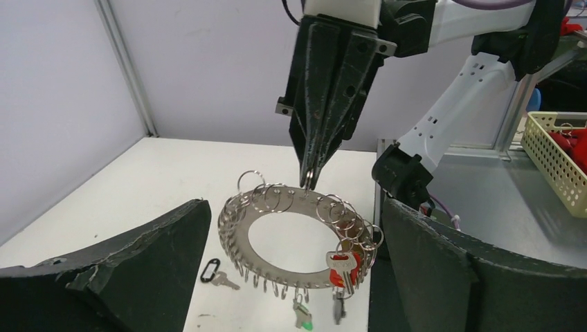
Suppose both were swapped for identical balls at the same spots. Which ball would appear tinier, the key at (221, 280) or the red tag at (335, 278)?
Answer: The key
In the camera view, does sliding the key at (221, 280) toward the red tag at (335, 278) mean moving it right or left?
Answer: Right
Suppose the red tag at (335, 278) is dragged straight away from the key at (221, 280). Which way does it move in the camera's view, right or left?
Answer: Right
